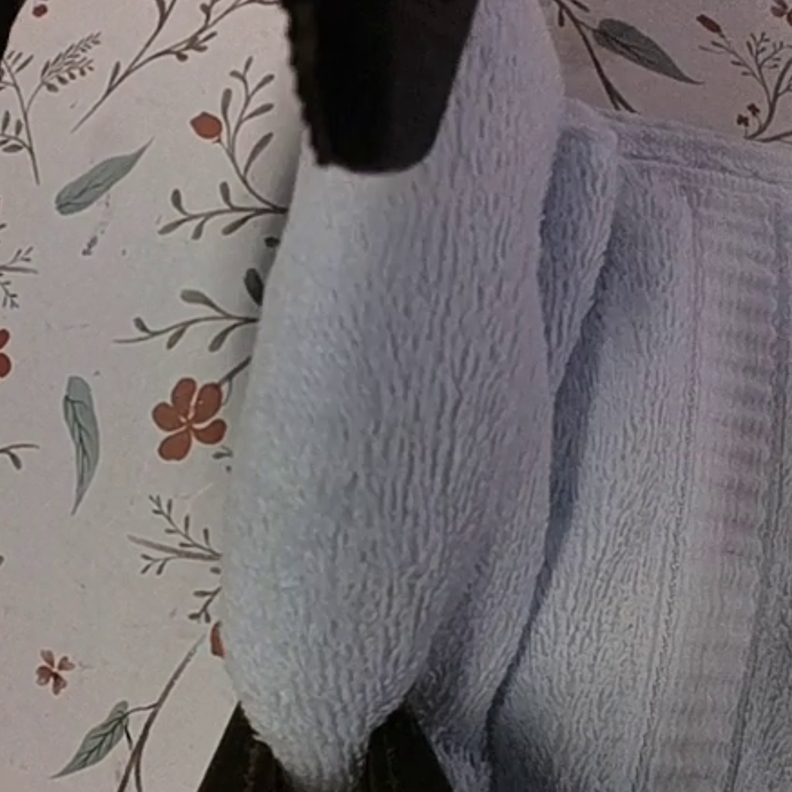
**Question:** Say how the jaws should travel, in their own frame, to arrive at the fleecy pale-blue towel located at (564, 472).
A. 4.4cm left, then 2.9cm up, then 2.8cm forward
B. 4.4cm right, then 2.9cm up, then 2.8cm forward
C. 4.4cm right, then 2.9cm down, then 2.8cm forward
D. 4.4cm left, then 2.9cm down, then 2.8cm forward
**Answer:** B.

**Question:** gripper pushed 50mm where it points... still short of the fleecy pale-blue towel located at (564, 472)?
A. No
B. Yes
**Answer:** A.

